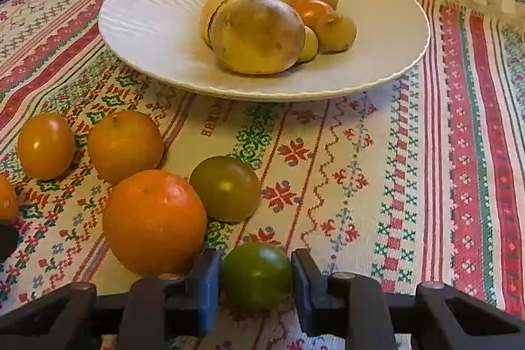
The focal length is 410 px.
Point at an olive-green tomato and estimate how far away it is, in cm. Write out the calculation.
Location: (226, 189)
Opposite edges: (211, 157), (245, 219)
Size in pixels = √((245 - 211)² + (219 - 157)²) = 71 px
Real size ≈ 3.2 cm
Depth = focal length × real size / size in pixels = 410 × 3.2 / 71 = 18.5 cm
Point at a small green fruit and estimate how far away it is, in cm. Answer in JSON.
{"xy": [258, 274], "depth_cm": 13.0}
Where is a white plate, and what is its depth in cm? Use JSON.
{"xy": [148, 21], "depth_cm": 25.4}
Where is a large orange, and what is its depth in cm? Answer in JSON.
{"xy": [153, 223], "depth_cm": 14.9}
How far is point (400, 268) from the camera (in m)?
0.17
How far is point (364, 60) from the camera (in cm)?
23.2
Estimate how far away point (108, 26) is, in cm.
22.5
